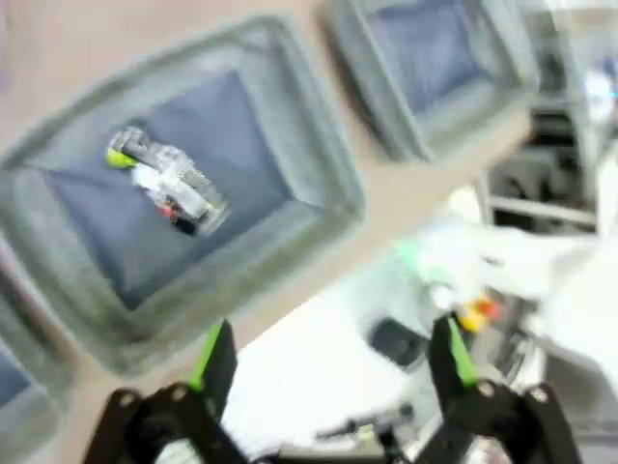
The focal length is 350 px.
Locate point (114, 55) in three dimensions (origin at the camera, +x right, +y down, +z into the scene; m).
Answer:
(-0.184, -0.169, 0.257)

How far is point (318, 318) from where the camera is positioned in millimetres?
613

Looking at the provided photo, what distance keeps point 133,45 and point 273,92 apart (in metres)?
0.15

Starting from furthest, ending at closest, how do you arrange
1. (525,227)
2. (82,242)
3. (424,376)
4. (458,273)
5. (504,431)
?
(525,227), (424,376), (458,273), (82,242), (504,431)

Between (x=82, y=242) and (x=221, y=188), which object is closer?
(x=82, y=242)

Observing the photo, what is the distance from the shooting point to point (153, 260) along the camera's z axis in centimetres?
31.7

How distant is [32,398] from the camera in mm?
263

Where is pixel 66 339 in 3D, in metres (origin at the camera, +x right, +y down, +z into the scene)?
(-0.254, 0.104, 0.287)

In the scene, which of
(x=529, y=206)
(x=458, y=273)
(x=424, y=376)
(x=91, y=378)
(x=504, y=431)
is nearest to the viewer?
(x=504, y=431)

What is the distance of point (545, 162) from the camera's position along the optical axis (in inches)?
53.82

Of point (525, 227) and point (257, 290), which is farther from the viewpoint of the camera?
point (525, 227)

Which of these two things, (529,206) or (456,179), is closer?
(456,179)

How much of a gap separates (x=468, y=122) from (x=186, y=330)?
42.6 cm

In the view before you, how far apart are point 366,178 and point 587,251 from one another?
0.37m

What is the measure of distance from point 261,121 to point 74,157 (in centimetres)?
18.5

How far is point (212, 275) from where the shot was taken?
1.148ft

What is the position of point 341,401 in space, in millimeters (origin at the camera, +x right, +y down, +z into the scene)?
(60, 346, 687)

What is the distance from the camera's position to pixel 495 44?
420mm

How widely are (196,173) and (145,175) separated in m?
0.04

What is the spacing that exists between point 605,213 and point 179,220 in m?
1.73

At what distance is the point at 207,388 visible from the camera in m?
0.10

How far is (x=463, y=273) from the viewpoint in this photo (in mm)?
616

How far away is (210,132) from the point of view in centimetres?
31.6
